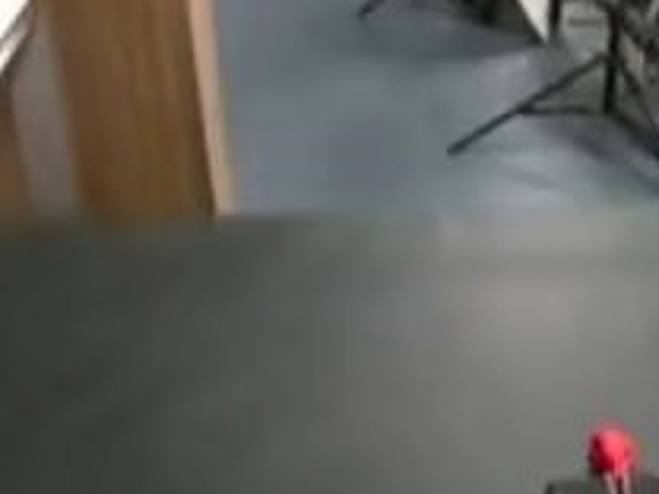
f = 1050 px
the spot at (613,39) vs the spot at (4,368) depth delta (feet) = 5.8
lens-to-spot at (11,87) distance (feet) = 3.4
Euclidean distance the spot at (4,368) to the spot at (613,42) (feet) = 6.5
